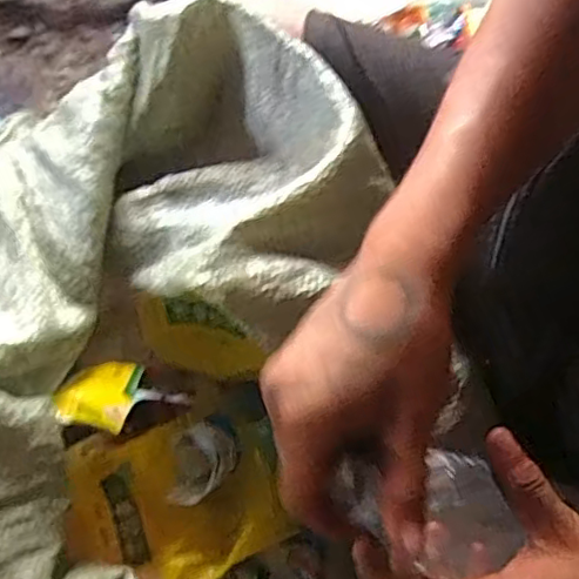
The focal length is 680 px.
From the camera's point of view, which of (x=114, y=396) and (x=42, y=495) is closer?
(x=42, y=495)

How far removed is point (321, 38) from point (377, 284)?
34.7cm

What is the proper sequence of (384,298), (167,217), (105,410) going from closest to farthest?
(384,298) < (105,410) < (167,217)

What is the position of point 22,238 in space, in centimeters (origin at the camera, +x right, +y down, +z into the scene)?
(-19.1, -3.2, 52.1)

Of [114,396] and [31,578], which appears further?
[114,396]

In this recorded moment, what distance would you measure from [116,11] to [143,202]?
0.941 m

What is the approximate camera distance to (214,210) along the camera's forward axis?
0.534m

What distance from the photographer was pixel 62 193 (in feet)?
1.768

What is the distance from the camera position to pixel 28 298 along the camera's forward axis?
487 mm

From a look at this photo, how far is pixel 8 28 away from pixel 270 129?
980mm

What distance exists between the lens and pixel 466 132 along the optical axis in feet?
1.134

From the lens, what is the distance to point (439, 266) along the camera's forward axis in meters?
0.316

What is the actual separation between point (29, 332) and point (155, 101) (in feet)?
0.694

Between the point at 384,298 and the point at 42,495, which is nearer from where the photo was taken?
the point at 384,298

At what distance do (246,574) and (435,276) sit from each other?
0.331 m

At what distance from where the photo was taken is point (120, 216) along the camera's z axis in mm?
540

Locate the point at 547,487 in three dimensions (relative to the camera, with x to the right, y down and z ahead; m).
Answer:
(0.124, 0.096, 0.309)

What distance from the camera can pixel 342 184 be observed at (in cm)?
49.8

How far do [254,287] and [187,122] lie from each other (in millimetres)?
197

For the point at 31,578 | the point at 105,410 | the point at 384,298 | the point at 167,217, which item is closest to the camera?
the point at 384,298

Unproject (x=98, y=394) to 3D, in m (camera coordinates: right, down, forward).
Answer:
(-0.133, 0.077, 0.484)

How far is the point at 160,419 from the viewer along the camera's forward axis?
1.812 feet

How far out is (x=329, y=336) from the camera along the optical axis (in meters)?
0.303
